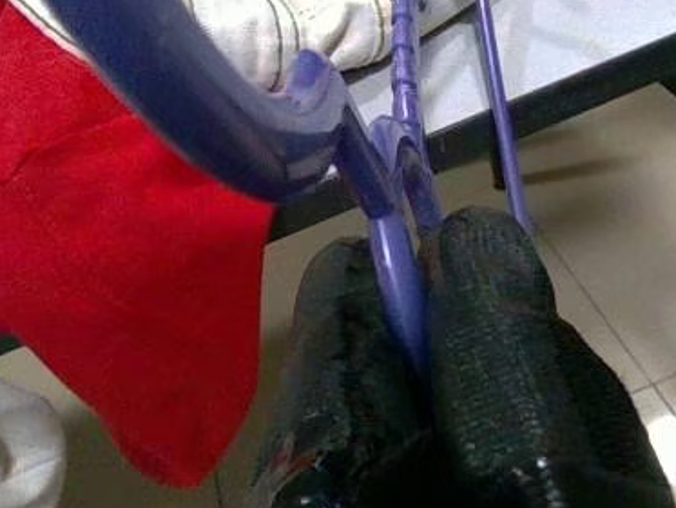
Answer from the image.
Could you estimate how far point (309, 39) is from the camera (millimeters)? 214 mm
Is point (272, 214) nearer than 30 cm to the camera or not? Yes
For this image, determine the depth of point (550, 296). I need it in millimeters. 74 mm
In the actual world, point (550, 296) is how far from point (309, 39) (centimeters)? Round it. 16 cm
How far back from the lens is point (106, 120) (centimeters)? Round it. 22 cm
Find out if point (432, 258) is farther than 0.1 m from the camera No
